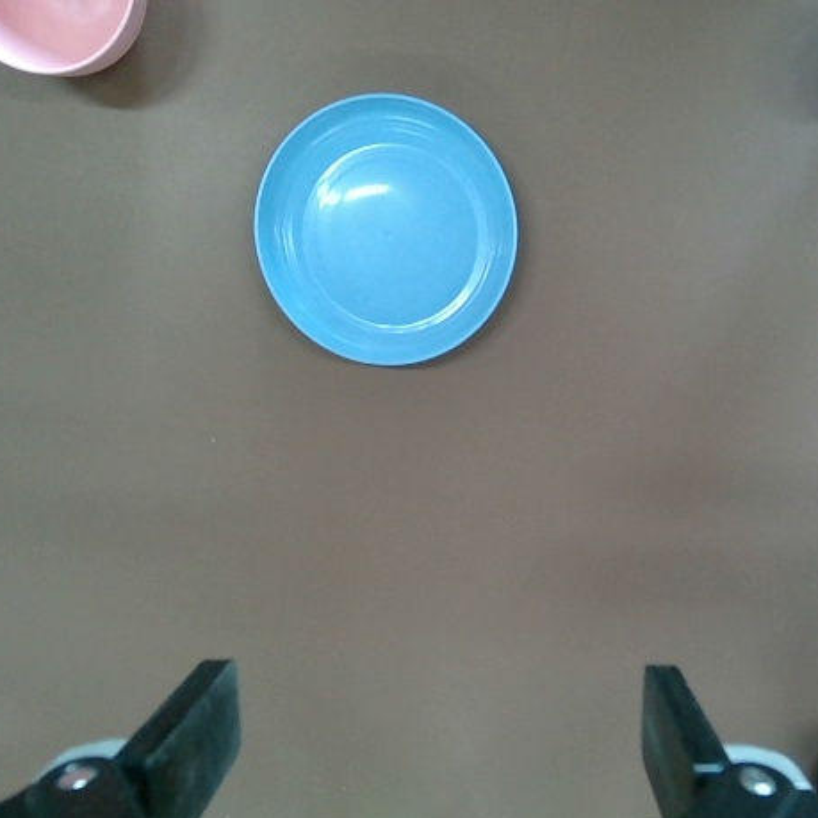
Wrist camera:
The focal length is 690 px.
Relative to the gripper, how far over to the left or right is the blue plate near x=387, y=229, in centimetres?
Left 6.8 cm.
What's the approach distance from the fingertips to the blue plate, in centimetres?
About 39.7 cm.
State the up/down offset of the blue plate from the gripper's pointing line in the tool frame. Report lengths in centimetres.
Up 17.2 cm.
